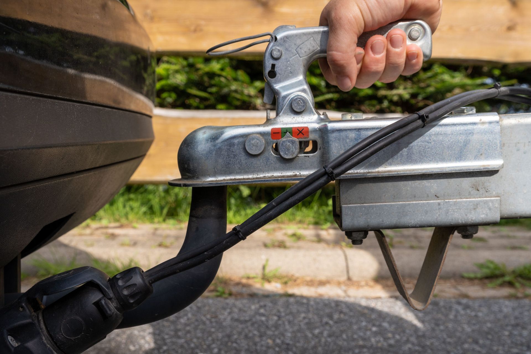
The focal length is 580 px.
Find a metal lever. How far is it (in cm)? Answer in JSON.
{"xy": [314, 47], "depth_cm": 52.2}
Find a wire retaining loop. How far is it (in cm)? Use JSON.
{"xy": [239, 40], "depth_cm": 53.4}
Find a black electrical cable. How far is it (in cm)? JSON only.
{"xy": [310, 179], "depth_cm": 46.7}
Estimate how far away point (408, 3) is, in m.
0.505
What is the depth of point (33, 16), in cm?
40.7
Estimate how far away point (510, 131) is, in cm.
50.5
